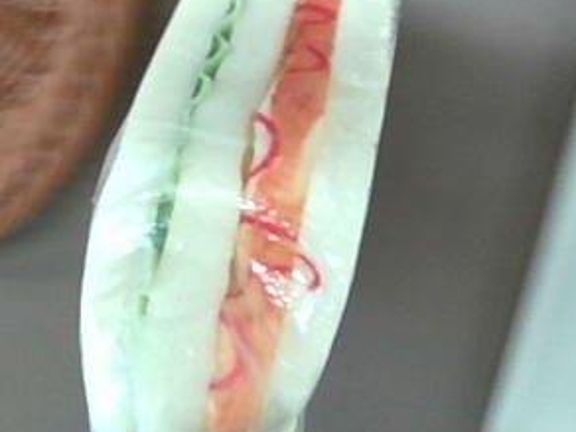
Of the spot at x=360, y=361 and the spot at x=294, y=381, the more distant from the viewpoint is the spot at x=360, y=361.
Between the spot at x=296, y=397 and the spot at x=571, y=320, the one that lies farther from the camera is the spot at x=571, y=320.
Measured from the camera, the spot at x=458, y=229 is 31 centimetres away.
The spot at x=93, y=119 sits 26 centimetres from the camera.
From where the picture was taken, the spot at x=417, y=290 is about 33 centimetres away.
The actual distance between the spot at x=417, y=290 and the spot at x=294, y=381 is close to 20 centimetres.
